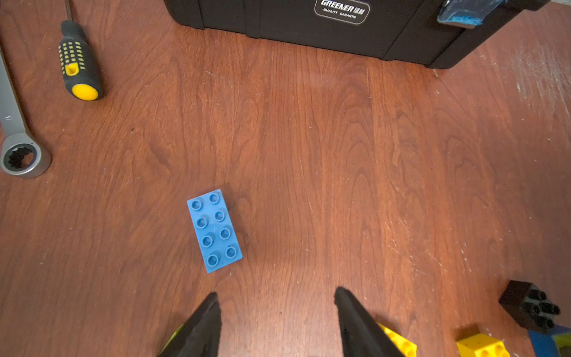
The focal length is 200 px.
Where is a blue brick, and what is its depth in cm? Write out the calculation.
Position in the image: (219, 246)
Opposite edges: (202, 195), (225, 265)
Size in the image = sqrt((225 - 202)^2 + (265 - 195)^2) = 74 px
True size: about 6.2 cm
Distance = focal length * true size / size in the image = 200 * 6.2 / 74 = 16.8 cm
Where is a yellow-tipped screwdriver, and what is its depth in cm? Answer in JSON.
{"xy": [82, 79], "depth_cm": 18.8}
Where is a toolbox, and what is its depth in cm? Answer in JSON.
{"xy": [429, 32], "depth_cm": 22.7}
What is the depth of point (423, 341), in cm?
19.3
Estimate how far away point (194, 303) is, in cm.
17.7
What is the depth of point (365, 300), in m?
0.195
